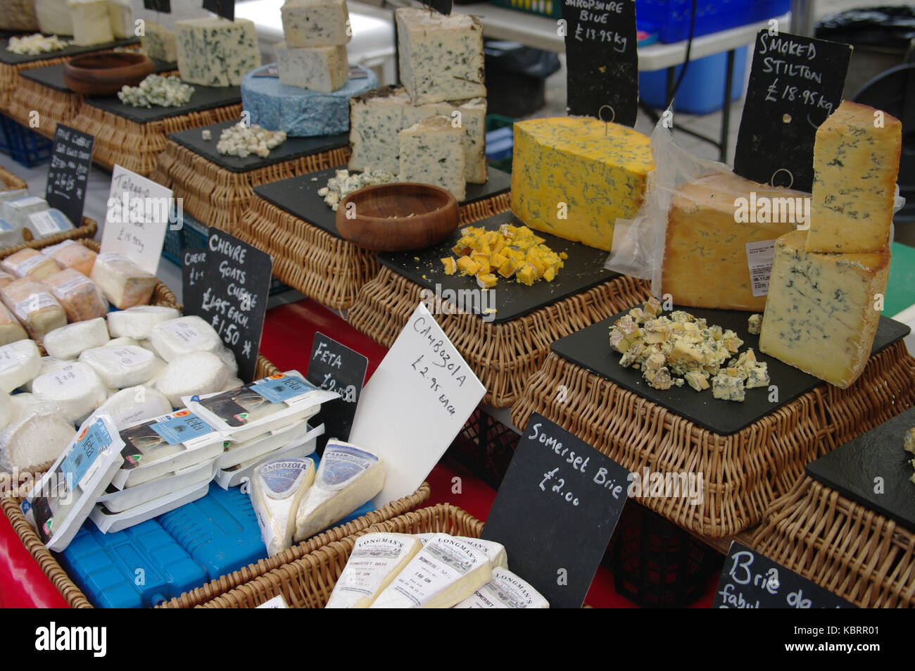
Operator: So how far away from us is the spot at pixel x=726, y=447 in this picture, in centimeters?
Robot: 148.2
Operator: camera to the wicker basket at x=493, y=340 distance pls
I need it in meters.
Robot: 1.729
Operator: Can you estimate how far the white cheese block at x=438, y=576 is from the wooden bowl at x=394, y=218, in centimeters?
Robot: 60.8
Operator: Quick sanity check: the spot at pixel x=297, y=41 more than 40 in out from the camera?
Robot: Yes.
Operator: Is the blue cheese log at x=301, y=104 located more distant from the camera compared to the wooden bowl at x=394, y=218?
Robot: Yes.
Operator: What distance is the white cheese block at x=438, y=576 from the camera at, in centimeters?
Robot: 147.3
